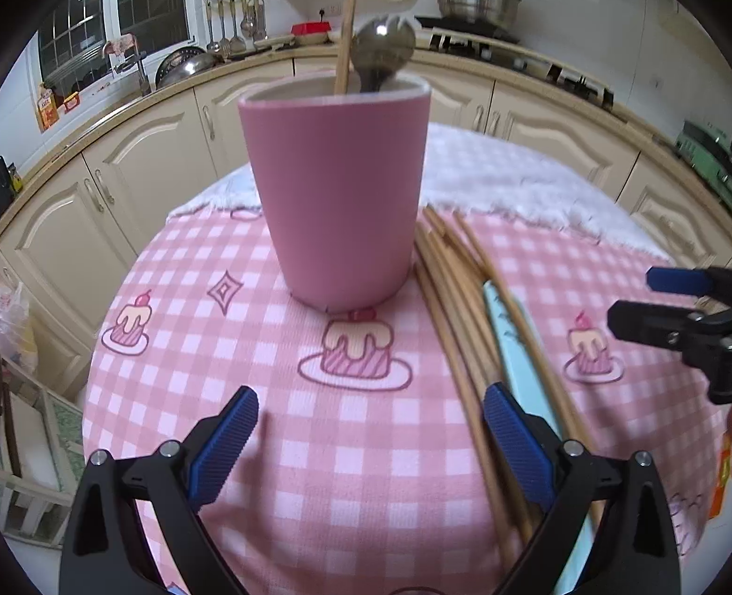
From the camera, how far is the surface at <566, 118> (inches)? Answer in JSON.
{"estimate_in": 18.4}

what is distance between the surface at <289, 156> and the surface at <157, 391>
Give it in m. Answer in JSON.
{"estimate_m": 0.140}

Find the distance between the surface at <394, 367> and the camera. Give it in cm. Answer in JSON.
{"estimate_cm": 13.8}

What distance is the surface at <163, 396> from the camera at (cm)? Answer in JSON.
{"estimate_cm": 12.3}

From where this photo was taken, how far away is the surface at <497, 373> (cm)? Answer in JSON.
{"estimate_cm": 13.0}

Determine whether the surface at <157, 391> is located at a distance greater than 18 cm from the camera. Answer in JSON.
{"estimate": false}

